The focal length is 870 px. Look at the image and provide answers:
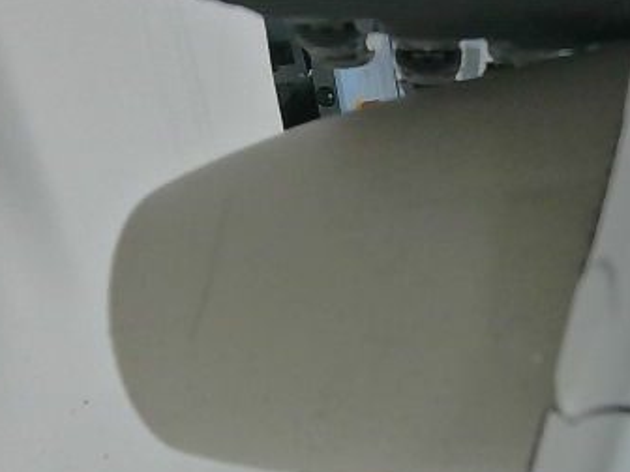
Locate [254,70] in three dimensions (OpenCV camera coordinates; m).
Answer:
(-0.039, -0.108, 0.577)

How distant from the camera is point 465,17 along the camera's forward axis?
0.091 meters

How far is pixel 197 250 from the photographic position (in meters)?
0.139

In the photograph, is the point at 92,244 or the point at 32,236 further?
the point at 92,244

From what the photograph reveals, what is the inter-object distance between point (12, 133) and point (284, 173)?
0.804 feet

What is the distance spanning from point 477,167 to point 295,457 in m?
0.053

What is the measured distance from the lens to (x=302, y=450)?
130 mm

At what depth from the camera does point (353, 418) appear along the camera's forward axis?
122 mm

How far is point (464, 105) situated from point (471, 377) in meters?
0.039

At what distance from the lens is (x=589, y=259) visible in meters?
0.088

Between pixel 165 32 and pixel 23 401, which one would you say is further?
pixel 165 32

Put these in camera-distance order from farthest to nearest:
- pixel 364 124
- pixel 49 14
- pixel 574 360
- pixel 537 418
pixel 49 14
pixel 364 124
pixel 537 418
pixel 574 360

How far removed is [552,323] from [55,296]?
0.977ft

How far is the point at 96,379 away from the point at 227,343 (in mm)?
278

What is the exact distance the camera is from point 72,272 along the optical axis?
1.254ft

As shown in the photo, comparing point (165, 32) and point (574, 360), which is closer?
point (574, 360)

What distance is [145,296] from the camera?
0.144 metres

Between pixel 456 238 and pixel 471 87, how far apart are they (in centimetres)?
2.6

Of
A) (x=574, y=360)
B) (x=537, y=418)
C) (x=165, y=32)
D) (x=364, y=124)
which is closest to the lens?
(x=574, y=360)

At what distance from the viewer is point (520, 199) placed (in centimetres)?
11.0

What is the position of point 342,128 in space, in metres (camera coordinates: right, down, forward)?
(0.004, -0.016, 0.134)

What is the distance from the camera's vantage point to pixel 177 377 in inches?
5.46

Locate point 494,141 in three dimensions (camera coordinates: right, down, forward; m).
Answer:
(0.024, -0.013, 0.115)
